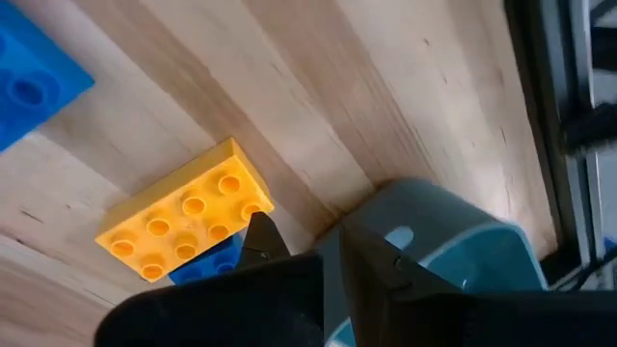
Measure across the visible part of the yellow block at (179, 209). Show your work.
True size ≈ 3.5 cm
Endpoints: (161, 180), (204, 251)
Size in the image = sqrt((204 - 161)^2 + (251 - 180)^2) = 83 px
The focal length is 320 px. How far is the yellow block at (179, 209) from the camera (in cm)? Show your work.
Distance from the camera = focal length * true size / size in the image = 320 * 3.5 / 83 = 13.5 cm
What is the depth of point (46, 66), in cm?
9.0
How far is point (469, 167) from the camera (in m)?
0.186
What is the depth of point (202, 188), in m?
0.122
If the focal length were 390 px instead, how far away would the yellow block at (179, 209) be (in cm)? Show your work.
Distance from the camera = focal length * true size / size in the image = 390 * 3.5 / 83 = 16.4 cm
